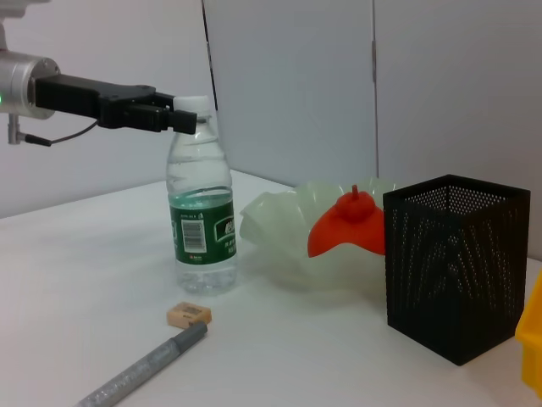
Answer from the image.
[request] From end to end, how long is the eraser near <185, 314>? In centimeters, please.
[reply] 3.8 cm end to end.
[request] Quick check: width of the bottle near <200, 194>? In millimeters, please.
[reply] Best guess: 57 mm.
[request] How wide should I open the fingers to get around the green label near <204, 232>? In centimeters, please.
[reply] Probably around 5.8 cm.
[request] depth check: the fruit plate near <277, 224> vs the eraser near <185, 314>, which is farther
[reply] The fruit plate, by depth.
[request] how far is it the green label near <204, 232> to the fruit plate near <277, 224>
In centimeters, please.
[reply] About 11.7 cm.
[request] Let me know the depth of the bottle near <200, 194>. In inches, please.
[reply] Looks like 18.1 in.
